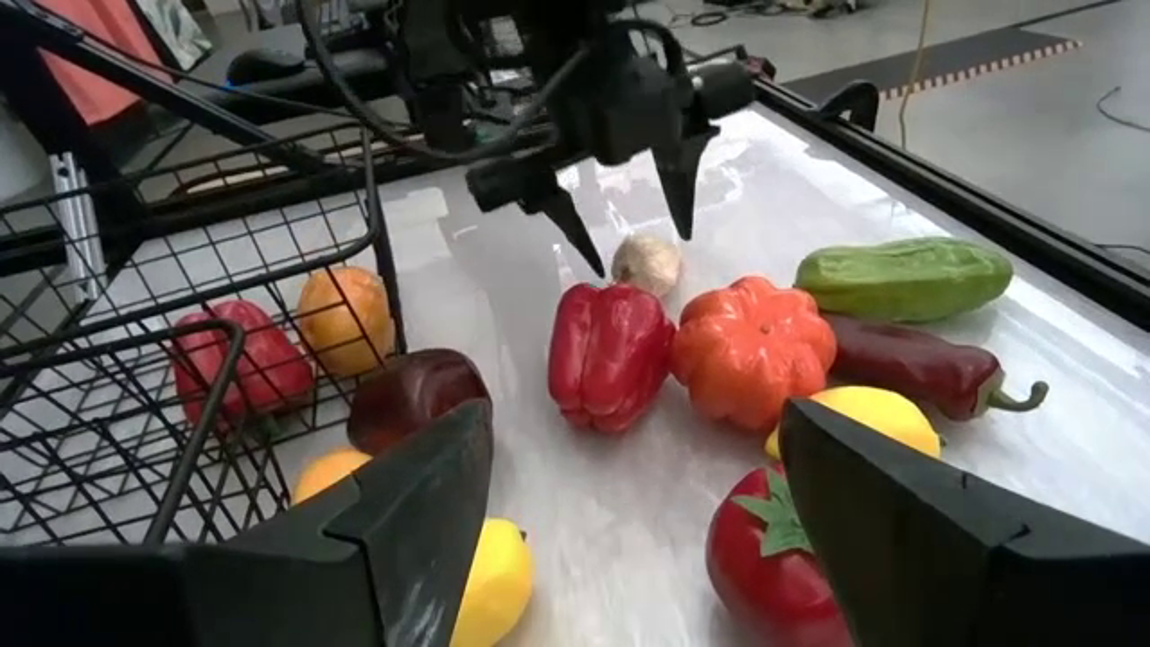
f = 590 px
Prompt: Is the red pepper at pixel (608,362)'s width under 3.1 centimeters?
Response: no

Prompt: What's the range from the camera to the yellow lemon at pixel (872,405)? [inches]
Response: Approximately 10.3 inches.

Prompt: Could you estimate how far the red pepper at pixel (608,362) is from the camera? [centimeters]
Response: Its depth is about 30.6 centimeters.

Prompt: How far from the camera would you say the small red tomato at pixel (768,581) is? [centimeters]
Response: It's roughly 19.7 centimeters from the lens.

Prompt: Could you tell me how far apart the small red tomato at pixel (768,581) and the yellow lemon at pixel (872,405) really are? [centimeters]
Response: They're about 10.6 centimeters apart.

